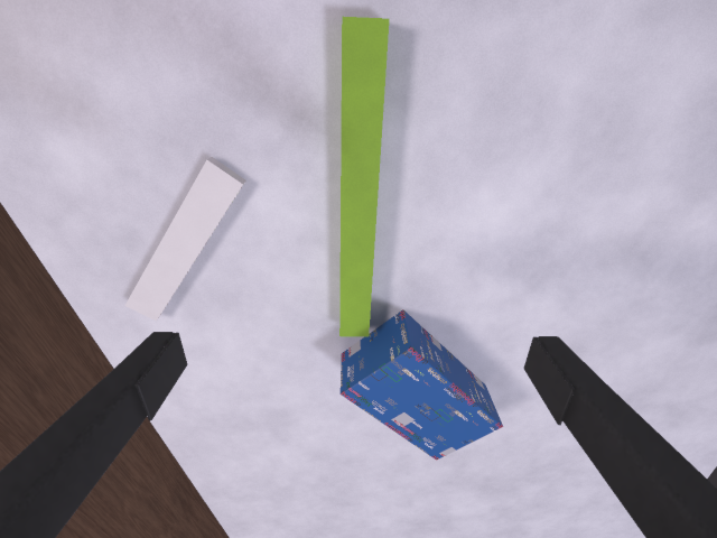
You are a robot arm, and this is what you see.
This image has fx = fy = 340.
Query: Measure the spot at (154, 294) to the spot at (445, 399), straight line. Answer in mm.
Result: 226 mm
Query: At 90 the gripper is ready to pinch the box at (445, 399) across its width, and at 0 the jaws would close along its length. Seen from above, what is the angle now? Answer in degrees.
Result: 46 deg
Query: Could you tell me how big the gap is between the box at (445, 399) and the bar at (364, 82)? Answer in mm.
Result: 8 mm
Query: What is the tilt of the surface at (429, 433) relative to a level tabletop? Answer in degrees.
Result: 0 deg
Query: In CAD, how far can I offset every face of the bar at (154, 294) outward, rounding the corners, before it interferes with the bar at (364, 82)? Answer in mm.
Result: 59 mm
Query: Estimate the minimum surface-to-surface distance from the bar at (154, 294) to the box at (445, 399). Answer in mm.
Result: 134 mm
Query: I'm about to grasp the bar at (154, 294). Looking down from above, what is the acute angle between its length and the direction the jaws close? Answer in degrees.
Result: 52 deg
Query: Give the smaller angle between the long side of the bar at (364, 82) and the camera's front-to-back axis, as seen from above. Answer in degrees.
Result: 4 deg
